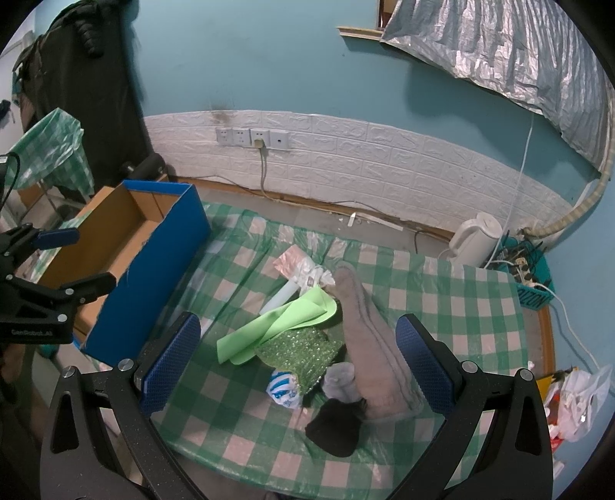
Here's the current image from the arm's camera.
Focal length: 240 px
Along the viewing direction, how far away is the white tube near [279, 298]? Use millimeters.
about 329 millimeters
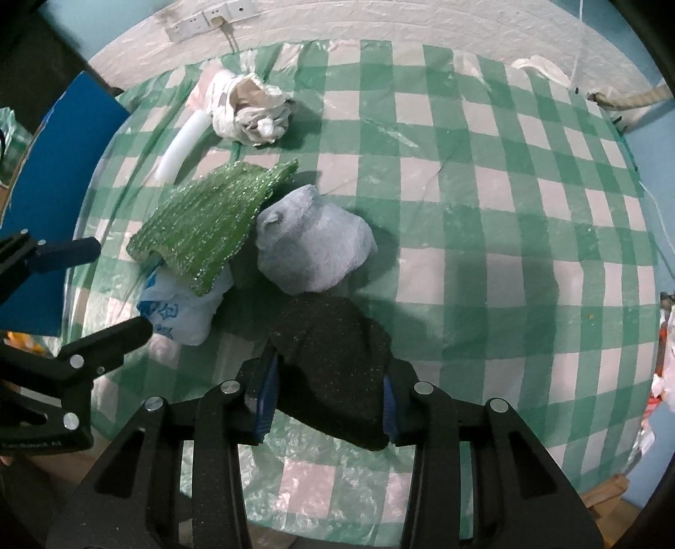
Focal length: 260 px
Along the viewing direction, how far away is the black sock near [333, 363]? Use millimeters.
about 94 millimeters
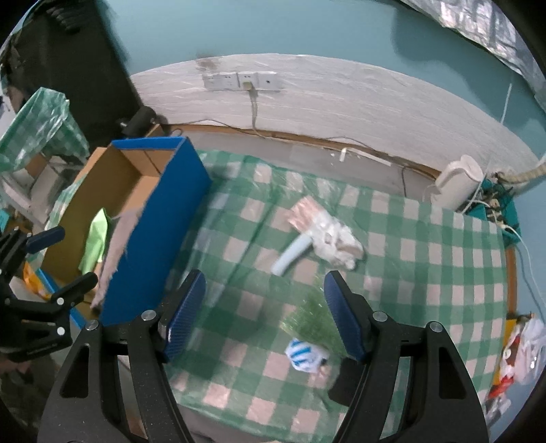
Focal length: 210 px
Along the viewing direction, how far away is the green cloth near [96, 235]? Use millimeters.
about 320 millimeters
